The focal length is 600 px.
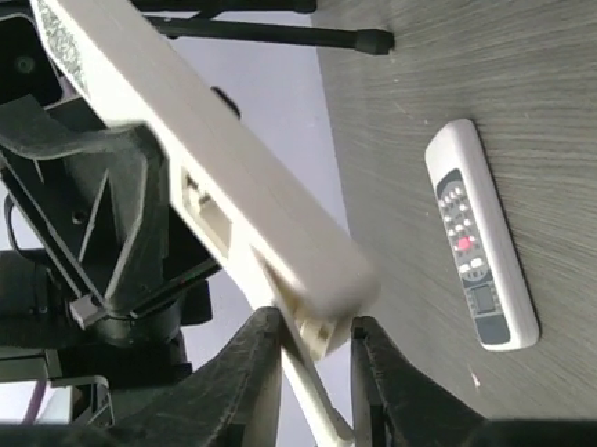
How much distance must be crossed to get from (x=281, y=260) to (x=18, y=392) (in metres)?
0.76

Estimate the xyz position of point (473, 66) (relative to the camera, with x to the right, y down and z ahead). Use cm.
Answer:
(9.6, -8.6, 32.6)

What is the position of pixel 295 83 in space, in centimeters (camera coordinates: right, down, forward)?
(-0.3, -17.1, 74.4)

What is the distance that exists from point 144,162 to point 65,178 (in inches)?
3.39

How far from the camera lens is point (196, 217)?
0.17 meters

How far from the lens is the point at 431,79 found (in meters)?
0.38

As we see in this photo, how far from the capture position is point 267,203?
149 millimetres

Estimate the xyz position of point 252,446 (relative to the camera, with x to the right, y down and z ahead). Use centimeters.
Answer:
(-0.8, 3.7, 9.9)

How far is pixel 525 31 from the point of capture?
0.27 m

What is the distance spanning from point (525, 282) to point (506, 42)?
12.6cm

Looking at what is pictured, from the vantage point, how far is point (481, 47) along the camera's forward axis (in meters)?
0.31

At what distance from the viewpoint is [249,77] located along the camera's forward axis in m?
0.74

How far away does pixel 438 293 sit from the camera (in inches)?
18.02

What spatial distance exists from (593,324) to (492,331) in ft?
0.25

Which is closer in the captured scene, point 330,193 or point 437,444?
point 437,444

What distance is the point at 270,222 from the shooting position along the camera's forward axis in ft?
0.48

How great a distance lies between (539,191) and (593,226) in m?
0.04

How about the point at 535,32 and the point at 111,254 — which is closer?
the point at 111,254

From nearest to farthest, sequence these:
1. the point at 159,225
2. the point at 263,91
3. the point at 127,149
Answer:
the point at 127,149, the point at 159,225, the point at 263,91

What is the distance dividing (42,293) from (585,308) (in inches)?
10.33

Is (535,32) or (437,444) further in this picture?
(535,32)

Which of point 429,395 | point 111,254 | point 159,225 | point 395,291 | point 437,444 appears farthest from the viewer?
point 395,291

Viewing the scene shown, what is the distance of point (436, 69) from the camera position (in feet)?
1.22
